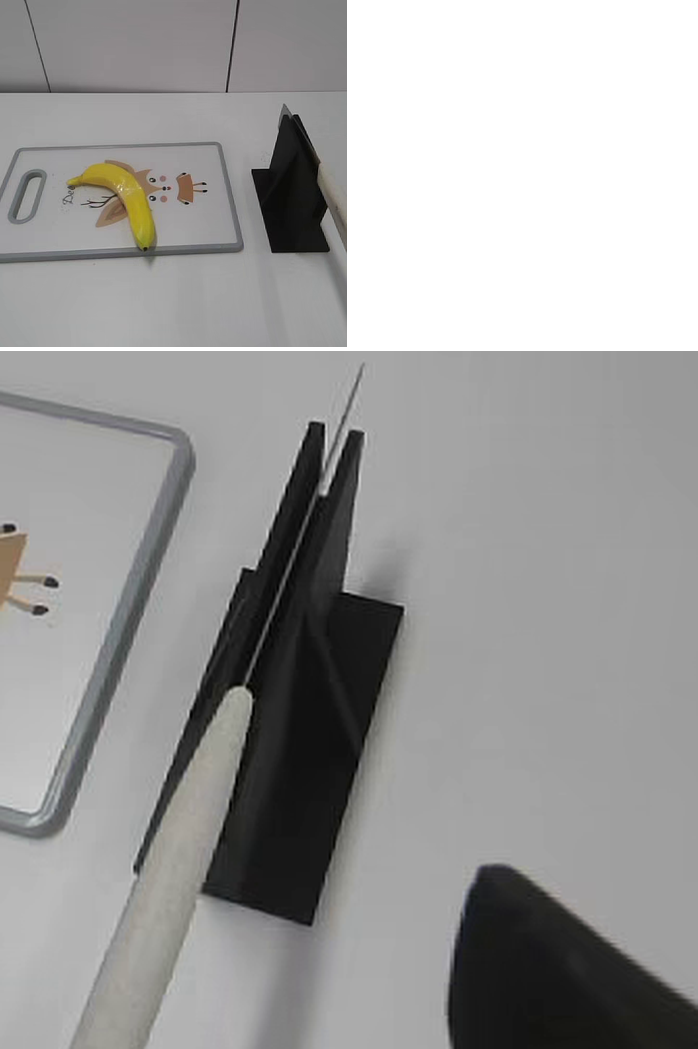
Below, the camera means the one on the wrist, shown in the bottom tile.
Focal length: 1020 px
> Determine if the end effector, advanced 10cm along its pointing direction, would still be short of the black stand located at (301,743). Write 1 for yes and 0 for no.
1
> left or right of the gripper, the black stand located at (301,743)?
right
